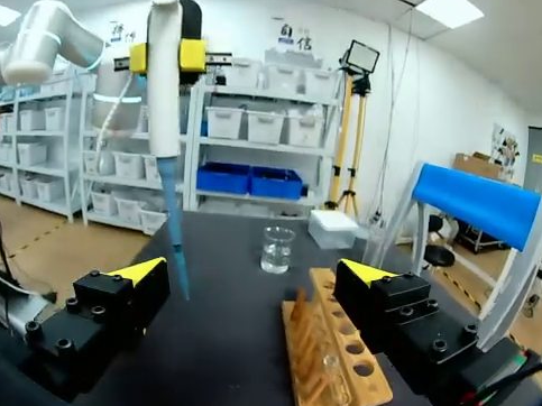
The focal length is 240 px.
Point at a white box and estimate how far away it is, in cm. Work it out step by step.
Pixel: (265, 123)
Endpoints: (248, 126), (281, 129)
Size in the image = √((281 - 248)² + (129 - 126)²) = 33 px
True size ≈ 24.6 cm
Distance = focal length · true size / size in the image = 240 · 24.6 / 33 = 178.9 cm
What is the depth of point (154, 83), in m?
0.150
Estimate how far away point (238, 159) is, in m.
2.443
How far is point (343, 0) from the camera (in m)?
1.890
